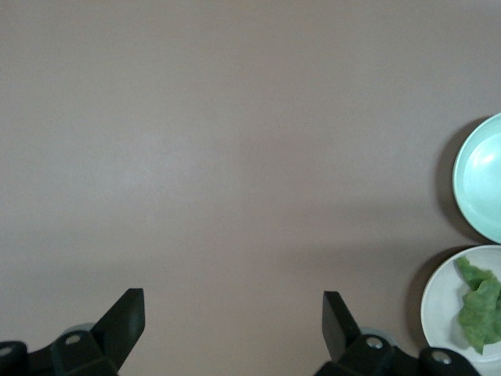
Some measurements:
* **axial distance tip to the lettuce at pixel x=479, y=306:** 25.7 cm.
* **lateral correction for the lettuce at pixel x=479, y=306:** Right.
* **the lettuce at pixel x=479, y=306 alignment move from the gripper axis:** Right 33.4 cm / down 12.5 cm.
